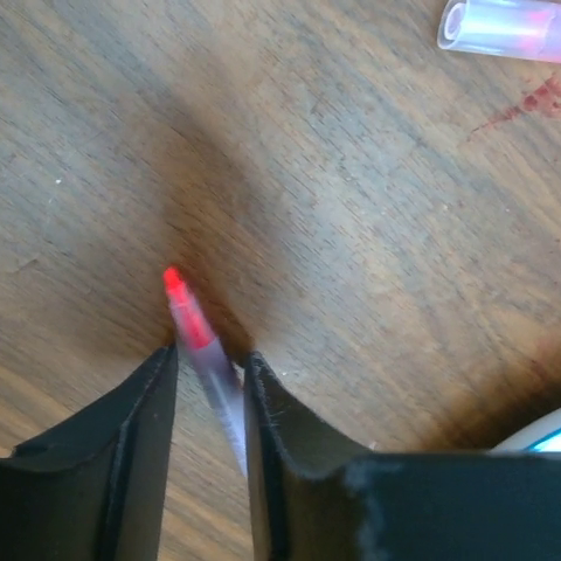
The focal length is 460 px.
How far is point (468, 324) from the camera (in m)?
0.151
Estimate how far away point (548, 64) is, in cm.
12.0
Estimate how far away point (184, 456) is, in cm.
16.8
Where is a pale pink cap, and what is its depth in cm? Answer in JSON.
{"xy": [518, 26], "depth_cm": 10.7}
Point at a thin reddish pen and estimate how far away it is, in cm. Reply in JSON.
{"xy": [188, 319], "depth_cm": 14.0}
